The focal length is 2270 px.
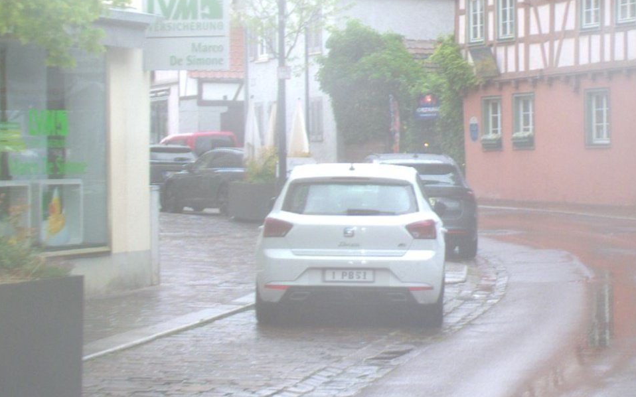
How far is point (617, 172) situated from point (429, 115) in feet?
33.4

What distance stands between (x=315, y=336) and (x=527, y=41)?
34717 millimetres

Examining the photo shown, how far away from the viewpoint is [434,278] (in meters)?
20.0

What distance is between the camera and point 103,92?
23785 mm

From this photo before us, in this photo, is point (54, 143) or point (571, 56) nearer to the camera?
point (54, 143)

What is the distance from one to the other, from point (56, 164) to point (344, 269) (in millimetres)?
3776

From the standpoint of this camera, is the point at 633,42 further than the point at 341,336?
Yes

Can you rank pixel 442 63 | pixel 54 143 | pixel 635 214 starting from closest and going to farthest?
pixel 54 143, pixel 635 214, pixel 442 63

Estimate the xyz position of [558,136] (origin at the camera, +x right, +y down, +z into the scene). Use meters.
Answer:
(5.61, -1.44, 52.94)

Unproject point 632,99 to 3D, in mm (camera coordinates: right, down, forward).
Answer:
(6918, -2152, 49827)

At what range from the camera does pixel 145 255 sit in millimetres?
24178

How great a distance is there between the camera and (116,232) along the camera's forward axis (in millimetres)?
23839

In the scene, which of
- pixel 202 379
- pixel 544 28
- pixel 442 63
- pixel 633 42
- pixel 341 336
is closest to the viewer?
pixel 202 379

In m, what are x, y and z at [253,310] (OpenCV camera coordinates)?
(-0.59, 1.03, 21.13)

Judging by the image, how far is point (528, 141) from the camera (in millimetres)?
54425

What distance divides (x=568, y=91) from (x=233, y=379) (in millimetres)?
37607

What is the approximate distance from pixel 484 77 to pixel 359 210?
119ft

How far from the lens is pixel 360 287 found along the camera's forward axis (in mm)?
20007

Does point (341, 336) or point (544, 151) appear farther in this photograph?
point (544, 151)

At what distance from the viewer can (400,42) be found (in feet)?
202

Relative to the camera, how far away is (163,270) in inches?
969

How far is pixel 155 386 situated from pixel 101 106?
895 centimetres

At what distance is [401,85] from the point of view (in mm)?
60315
